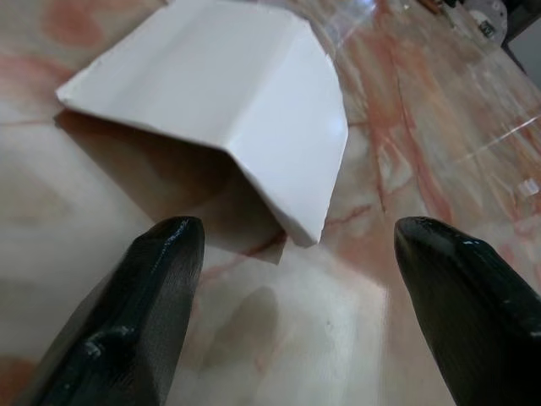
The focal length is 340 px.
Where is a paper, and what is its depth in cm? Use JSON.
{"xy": [229, 94], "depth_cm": 11.7}
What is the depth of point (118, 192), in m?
0.110
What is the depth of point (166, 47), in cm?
13.5
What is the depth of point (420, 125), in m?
0.268
